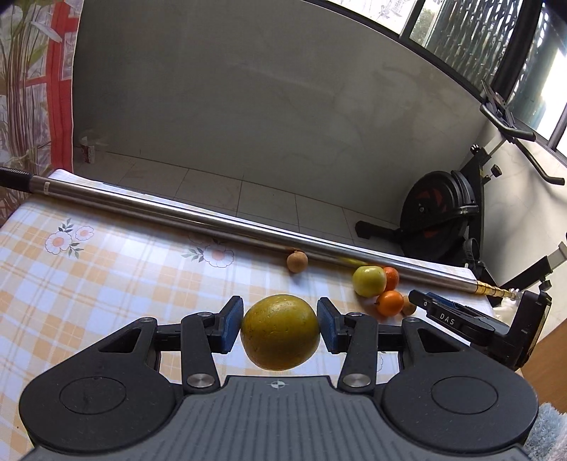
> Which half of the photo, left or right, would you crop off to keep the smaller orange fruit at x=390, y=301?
left
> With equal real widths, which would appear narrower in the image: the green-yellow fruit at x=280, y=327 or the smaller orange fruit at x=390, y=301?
the smaller orange fruit
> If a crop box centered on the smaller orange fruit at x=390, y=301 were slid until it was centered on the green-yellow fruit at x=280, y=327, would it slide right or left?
left
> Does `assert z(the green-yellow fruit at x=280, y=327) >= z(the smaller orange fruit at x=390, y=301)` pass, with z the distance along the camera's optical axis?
no
